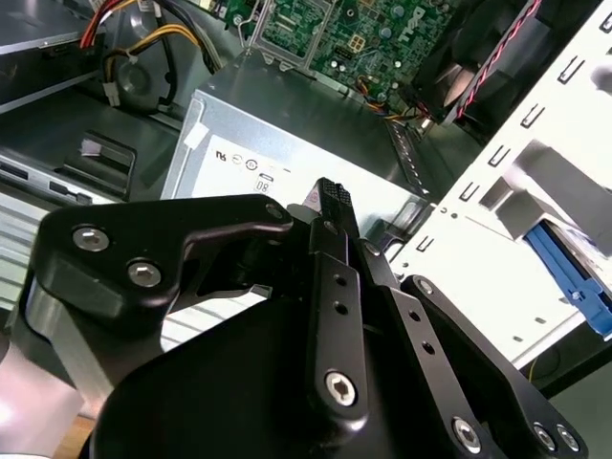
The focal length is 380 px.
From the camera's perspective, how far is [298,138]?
0.651 ft

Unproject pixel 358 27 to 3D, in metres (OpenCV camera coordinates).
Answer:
(0.041, -0.154, 0.289)

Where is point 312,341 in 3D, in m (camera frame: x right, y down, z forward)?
(0.001, 0.021, 0.071)

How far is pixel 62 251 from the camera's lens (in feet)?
0.221

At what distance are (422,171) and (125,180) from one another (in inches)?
7.26

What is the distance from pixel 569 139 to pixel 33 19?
0.434 m

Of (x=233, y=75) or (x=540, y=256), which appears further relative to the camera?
(x=540, y=256)

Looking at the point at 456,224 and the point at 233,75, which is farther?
the point at 233,75

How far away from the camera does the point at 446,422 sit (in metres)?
0.065

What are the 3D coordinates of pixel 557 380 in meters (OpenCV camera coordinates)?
(1.183, 0.713, 1.748)

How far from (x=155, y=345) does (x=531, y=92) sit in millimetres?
177

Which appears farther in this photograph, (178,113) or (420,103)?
(178,113)

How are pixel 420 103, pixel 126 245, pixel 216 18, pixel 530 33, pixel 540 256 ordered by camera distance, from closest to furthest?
pixel 126 245
pixel 530 33
pixel 420 103
pixel 216 18
pixel 540 256

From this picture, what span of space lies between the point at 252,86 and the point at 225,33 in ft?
0.363

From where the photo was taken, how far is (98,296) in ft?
0.220

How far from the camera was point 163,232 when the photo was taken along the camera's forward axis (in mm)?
84

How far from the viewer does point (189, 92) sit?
0.335 meters

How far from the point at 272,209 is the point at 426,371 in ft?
0.203

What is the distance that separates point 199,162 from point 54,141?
0.133 meters

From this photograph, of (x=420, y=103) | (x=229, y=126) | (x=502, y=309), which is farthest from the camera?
(x=502, y=309)

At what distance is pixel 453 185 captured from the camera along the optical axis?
0.628 feet

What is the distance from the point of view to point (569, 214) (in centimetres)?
29.2

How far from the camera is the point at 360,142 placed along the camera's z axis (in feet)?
0.790
